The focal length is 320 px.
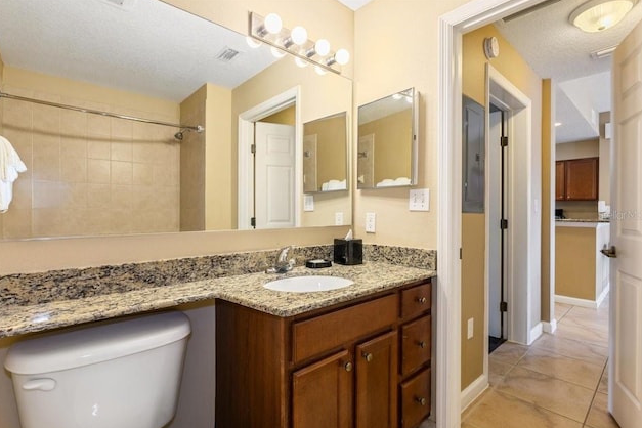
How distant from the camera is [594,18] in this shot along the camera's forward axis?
6.80ft

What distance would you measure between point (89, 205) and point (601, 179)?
7329 millimetres

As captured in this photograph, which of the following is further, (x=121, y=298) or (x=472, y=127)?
(x=472, y=127)

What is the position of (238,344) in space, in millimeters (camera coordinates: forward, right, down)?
(1205, -309, 486)

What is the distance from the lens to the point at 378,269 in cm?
164

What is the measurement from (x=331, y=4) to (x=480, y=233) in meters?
1.69

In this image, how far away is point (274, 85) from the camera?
1.73m

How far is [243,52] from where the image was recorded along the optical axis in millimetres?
1592

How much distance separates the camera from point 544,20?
7.08 ft

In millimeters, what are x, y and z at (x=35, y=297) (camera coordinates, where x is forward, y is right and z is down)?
(1046, -922, 269)

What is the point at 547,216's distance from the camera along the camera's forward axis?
3026 mm

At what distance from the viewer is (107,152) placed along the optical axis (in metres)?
1.22

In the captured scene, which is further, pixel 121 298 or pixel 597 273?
pixel 597 273

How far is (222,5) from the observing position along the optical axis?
1.50 meters

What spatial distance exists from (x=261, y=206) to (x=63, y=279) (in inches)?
33.9

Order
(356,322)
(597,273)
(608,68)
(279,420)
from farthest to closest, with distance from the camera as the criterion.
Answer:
(597,273), (608,68), (356,322), (279,420)

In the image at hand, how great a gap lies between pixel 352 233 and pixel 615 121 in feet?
5.14

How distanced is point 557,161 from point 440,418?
644 cm

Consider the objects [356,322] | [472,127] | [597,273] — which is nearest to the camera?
[356,322]

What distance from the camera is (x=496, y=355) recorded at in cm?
260

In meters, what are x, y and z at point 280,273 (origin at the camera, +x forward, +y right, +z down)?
(1.56, -0.20, 0.29)

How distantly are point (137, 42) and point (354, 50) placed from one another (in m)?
1.27

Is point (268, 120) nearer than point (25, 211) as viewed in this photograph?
No
